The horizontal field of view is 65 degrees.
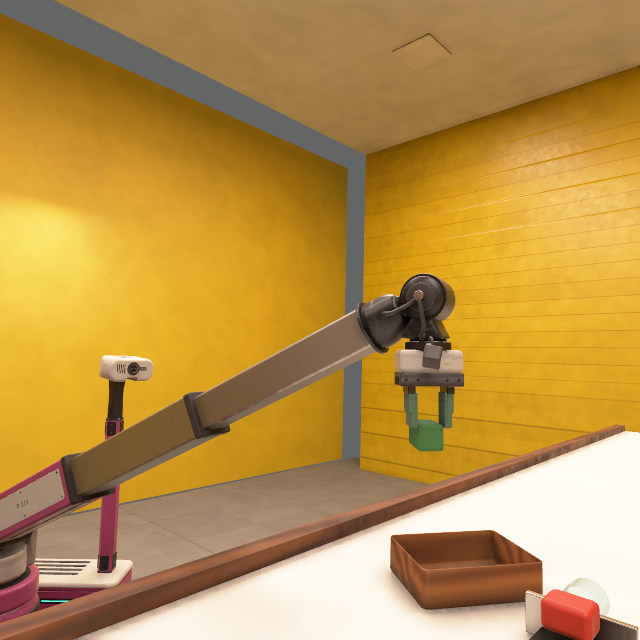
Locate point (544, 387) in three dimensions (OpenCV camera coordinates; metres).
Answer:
(2.110, 0.634, 4.695)

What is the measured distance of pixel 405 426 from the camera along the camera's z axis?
224.90 inches

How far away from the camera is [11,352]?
3912mm

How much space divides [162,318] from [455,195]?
3363 mm

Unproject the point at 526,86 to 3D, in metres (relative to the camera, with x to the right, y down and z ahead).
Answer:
(1.948, -2.203, 4.713)

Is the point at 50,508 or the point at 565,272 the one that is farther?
the point at 565,272

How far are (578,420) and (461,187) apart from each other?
264.7 cm

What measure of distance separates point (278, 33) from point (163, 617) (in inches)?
169.99

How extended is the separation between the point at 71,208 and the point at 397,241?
3490 millimetres

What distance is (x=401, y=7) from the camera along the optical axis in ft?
12.111

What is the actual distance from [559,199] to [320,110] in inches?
100.71

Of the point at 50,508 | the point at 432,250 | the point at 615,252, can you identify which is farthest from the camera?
the point at 432,250

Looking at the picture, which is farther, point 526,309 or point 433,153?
point 433,153

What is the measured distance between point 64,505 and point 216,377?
4.267 m

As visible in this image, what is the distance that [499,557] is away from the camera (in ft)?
2.745

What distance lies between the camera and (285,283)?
606.1 centimetres

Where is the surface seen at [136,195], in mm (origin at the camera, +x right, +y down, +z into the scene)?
(-1729, -1173, 4707)

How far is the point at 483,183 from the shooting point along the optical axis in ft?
17.257

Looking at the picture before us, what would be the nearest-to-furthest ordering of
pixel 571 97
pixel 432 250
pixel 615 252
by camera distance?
pixel 615 252 → pixel 571 97 → pixel 432 250

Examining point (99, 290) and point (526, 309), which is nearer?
point (99, 290)

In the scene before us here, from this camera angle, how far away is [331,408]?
6.590m

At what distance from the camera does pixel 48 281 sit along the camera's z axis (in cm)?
412.4

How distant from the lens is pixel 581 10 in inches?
144.79
